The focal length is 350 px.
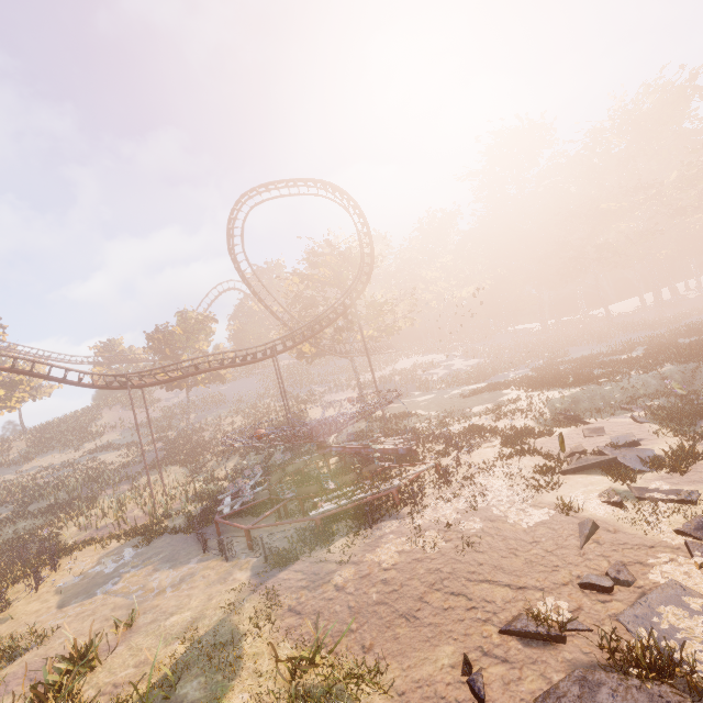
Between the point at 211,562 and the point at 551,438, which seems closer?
the point at 211,562

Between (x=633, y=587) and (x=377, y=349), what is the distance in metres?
40.8

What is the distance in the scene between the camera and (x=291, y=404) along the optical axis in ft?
155

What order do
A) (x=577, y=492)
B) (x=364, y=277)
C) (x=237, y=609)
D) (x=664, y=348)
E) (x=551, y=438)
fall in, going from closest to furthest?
(x=237, y=609), (x=577, y=492), (x=551, y=438), (x=664, y=348), (x=364, y=277)

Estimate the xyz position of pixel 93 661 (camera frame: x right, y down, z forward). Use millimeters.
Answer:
(-6664, 8028, 9094)

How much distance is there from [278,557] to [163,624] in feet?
11.6

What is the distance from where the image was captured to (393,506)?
13.6 meters

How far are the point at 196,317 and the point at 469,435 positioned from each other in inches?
1442

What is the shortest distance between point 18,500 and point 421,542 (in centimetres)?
3988

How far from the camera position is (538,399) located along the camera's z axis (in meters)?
23.1

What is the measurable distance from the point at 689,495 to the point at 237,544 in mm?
15665

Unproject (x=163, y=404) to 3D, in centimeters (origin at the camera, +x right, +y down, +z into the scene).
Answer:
(-3345, 946, 6241)

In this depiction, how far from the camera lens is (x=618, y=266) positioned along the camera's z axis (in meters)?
59.9

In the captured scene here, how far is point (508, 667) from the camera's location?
635 cm

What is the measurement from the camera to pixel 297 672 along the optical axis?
7.47 meters

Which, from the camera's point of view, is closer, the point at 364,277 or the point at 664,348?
the point at 664,348

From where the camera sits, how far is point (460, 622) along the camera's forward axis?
767 cm

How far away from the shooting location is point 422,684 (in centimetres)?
645

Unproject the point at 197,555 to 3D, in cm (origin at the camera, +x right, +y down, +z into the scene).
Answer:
(-651, 859, 1482)

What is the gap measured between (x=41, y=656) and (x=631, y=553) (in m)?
16.3

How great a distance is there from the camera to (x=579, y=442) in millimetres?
16531

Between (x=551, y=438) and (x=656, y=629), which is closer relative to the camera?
(x=656, y=629)

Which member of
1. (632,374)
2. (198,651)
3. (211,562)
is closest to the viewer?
(198,651)
